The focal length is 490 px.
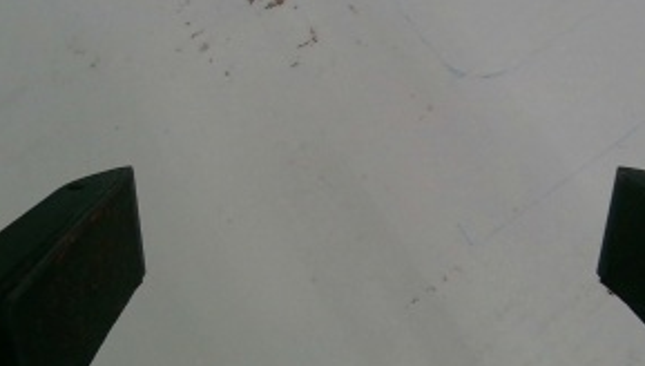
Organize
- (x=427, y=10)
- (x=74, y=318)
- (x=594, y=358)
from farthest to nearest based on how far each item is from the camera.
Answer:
(x=427, y=10) > (x=594, y=358) > (x=74, y=318)

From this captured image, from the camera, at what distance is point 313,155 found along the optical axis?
285 mm

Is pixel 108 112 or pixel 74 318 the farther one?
pixel 108 112

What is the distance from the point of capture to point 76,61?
0.294 m

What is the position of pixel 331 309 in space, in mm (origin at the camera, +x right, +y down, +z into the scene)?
(5, 69, 272)

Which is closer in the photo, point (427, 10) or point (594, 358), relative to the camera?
point (594, 358)

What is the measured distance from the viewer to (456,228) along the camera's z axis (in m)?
0.278

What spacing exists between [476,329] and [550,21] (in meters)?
0.192

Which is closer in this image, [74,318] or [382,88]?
[74,318]

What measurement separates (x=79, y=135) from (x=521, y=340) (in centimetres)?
27.9

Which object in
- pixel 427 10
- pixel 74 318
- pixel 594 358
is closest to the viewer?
pixel 74 318

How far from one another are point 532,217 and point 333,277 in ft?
0.390

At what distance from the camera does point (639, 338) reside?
270 millimetres

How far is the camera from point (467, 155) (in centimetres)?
28.5

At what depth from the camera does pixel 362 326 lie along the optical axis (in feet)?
0.888

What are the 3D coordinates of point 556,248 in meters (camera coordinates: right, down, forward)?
(0.133, 0.037, 0.277)

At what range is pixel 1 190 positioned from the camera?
0.927 feet

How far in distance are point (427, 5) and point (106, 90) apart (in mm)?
205

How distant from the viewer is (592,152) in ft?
0.935

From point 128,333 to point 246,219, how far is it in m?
0.089

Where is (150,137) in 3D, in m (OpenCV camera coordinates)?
(-0.102, -0.027, 0.286)

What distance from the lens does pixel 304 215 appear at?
27.9 centimetres

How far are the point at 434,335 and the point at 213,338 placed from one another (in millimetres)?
121
